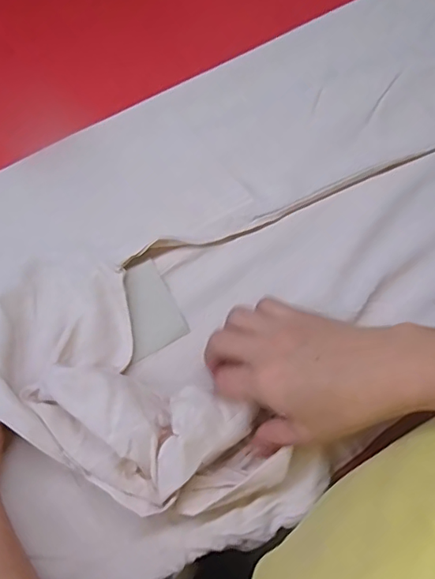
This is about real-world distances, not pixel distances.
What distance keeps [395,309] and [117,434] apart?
0.747 ft

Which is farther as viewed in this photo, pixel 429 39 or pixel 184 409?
pixel 429 39

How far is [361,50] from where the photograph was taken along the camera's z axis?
46.4 cm

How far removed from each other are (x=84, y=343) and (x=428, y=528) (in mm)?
259

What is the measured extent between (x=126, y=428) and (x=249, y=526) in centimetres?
11.7

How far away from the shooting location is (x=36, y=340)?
1.321 feet

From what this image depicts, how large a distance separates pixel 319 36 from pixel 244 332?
0.284 m

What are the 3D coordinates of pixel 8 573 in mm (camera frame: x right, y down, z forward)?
(-128, 173, 323)

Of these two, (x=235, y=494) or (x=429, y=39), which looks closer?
(x=235, y=494)

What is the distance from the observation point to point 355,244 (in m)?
0.427

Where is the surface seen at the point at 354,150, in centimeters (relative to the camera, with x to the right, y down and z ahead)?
(11.6, -11.9, 44.7)

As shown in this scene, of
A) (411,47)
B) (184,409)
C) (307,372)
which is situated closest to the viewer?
(307,372)

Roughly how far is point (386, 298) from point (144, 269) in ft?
0.629

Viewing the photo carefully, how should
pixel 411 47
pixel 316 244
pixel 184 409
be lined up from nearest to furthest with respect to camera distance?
pixel 184 409 → pixel 316 244 → pixel 411 47

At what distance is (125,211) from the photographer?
1.421 feet

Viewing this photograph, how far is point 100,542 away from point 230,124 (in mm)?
341

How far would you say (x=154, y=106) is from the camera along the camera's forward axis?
439mm

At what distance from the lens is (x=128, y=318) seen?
41.2 centimetres

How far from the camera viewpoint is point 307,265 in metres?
0.421

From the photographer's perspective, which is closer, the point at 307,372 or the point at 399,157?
the point at 307,372

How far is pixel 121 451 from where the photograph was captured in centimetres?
35.4

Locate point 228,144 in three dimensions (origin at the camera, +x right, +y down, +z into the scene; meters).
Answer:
(0.009, -0.122, 0.439)

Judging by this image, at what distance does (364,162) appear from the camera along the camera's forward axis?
446mm
